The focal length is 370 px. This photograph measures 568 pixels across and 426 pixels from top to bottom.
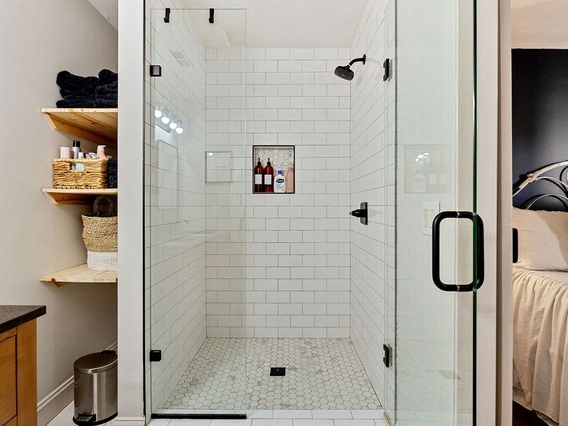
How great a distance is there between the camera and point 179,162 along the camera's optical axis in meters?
2.06

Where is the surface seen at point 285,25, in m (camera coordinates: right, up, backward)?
(0.01, 1.42, -2.80)

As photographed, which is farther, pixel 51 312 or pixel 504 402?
pixel 51 312

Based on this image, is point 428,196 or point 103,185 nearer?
point 428,196

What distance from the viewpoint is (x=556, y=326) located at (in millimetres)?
1929

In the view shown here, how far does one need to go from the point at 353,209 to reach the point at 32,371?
8.26 ft

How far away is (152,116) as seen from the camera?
1986 millimetres

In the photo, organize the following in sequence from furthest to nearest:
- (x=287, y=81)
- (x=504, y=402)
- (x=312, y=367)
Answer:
(x=287, y=81) → (x=312, y=367) → (x=504, y=402)

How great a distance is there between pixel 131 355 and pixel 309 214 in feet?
6.12

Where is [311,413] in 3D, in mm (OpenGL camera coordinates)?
(153, -1112, -2046)

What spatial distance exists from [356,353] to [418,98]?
84.0 inches

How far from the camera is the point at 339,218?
3.29 m

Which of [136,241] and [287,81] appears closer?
[136,241]

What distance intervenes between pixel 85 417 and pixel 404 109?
7.14 ft

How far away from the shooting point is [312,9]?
256 centimetres

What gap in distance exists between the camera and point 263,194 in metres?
3.28

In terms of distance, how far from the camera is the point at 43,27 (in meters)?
2.04

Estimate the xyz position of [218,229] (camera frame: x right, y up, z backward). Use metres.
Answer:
(-0.37, -0.09, -2.08)

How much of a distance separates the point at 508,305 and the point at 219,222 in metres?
1.42

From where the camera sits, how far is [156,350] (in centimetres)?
199

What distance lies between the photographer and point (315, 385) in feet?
7.77

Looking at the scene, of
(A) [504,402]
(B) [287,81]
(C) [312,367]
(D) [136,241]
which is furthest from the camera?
(B) [287,81]

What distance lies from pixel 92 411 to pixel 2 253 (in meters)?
0.92
